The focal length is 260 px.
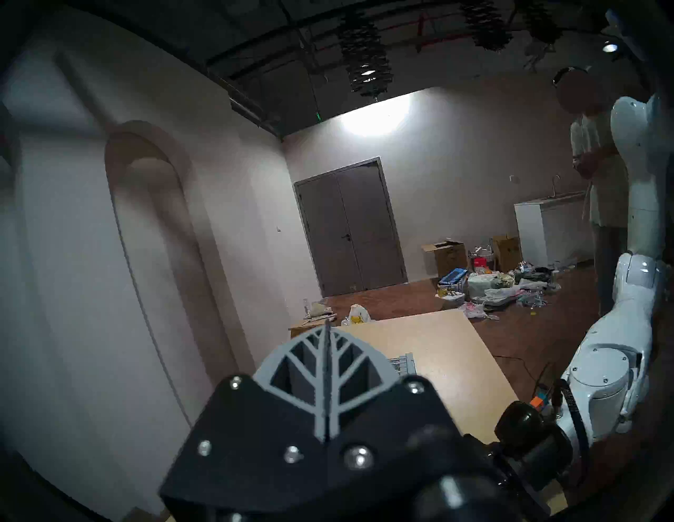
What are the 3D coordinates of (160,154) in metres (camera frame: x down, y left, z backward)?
(-0.837, 1.346, -1.870)

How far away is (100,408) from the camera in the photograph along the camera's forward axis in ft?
3.02

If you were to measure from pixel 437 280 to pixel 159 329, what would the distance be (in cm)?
366.4

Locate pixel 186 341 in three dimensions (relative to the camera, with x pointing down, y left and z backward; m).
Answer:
(0.598, 1.037, -1.753)

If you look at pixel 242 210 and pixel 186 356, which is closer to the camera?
pixel 186 356

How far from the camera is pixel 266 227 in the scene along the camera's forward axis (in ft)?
11.21

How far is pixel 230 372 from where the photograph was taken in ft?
6.84

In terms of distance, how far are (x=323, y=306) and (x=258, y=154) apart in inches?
98.46

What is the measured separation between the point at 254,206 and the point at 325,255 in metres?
2.10

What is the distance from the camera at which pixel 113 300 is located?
1.15m

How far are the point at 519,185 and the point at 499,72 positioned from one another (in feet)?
6.16

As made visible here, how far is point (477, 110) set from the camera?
3.63 meters

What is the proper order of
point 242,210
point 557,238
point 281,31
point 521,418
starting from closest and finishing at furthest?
point 521,418 < point 281,31 < point 242,210 < point 557,238

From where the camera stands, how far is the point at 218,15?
3065 mm

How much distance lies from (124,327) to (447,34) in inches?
248.65

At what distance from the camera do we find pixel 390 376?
2.68 inches

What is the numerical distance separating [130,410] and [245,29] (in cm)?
515.4

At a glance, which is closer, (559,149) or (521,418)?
(521,418)

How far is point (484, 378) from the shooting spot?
520 mm

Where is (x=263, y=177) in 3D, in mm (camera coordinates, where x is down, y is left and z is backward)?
(-1176, 963, -3635)

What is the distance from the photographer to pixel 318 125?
172.95 inches

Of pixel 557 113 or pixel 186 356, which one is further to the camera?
pixel 557 113

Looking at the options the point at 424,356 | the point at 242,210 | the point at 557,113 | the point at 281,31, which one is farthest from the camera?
the point at 557,113
